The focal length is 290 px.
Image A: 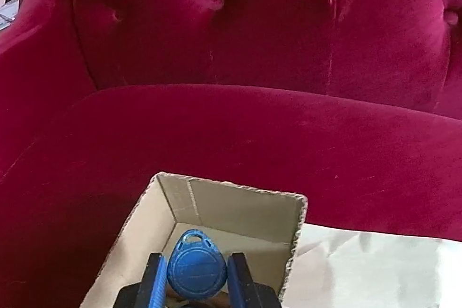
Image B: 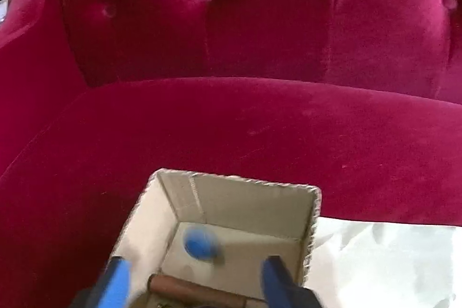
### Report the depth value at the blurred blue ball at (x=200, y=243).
9.1 in

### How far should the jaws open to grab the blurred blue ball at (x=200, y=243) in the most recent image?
1.1 in

